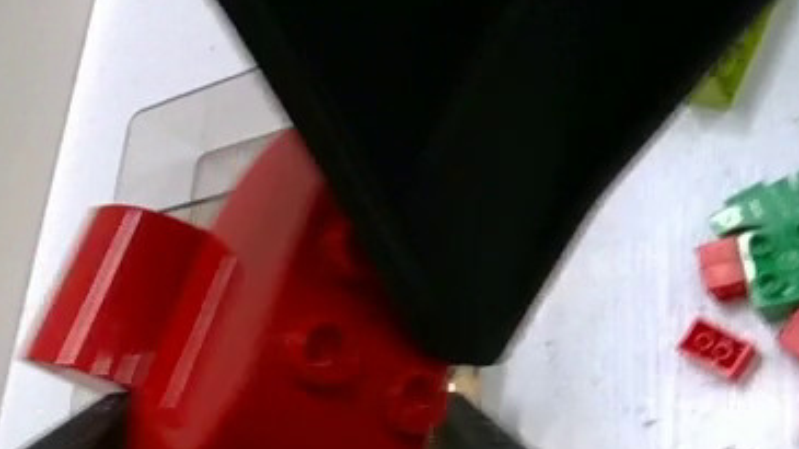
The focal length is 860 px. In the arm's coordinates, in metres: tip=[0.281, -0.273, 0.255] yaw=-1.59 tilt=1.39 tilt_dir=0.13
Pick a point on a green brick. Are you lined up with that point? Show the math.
Green brick: pixel (795, 266)
Spot straight below the gripper: (279, 409)
Gap right in the image ~ 0.058 m
Gap up in the image ~ 0.100 m
Image right, in the arm's axes = (cos(yaw), sin(yaw)) = (cos(-1.59), sin(-1.59)) = (-0.019, -1.000)
Image up, in the arm's axes = (-sin(yaw), cos(yaw)) = (1.000, -0.019)
Move = gap right * image right + gap up * image up = 0.058 * (-0.019, -1.000) + 0.100 * (1.000, -0.019) = (0.099, -0.060) m
Goal = tip + move = (0.281, -0.273) + (0.099, -0.060) = (0.380, -0.333) m
Length of the move = sqrt(0.099**2 + (-0.060)**2) = 0.116 m
Lined up (within 0.02 m)? 0.116 >= 0.02, so no
